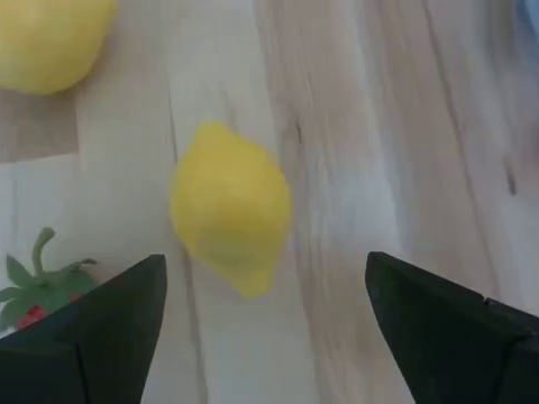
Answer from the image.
Which way, rightward or leftward in the camera's view, must the red toy strawberry at (45, 291) be slid to knock into the yellow toy lemon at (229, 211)? Rightward
Which way does the red toy strawberry at (45, 291) slide in the picture if it's pulled toward the yellow toy lemon, right or left? Right
